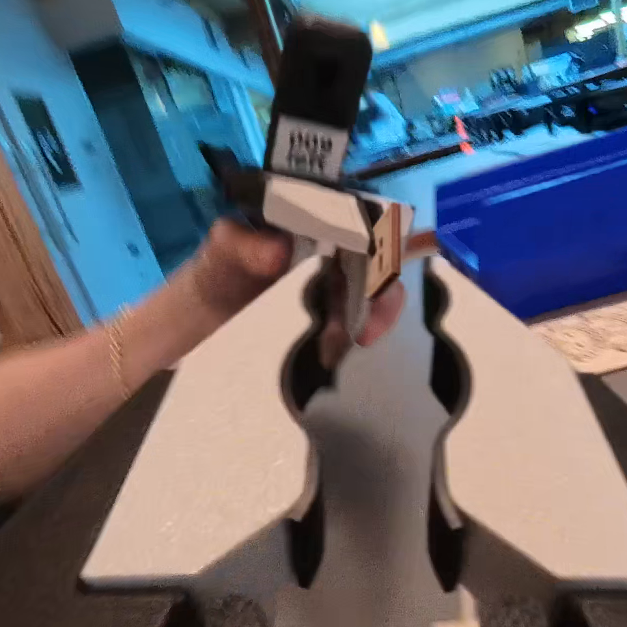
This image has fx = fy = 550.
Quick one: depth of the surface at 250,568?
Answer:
6.9 cm.
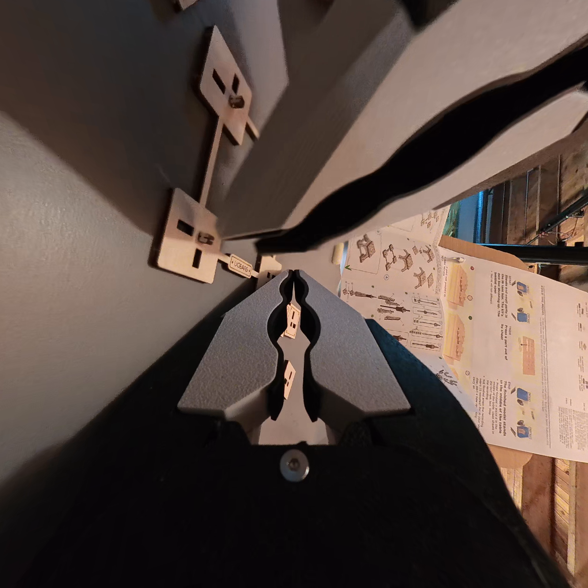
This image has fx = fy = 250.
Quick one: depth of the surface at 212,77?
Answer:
8.5 cm.
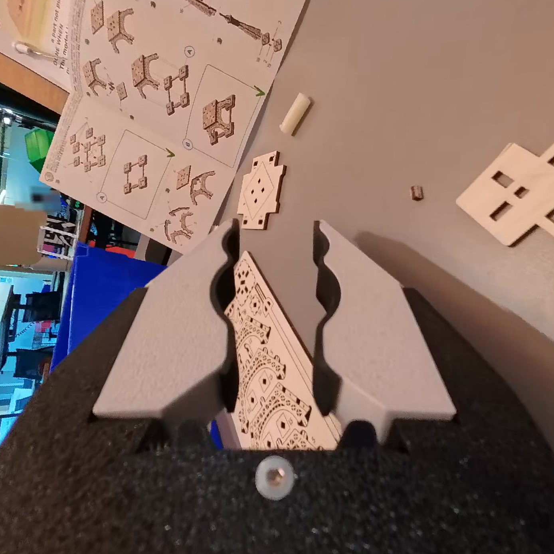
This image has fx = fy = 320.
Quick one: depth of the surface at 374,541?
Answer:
4.6 cm.
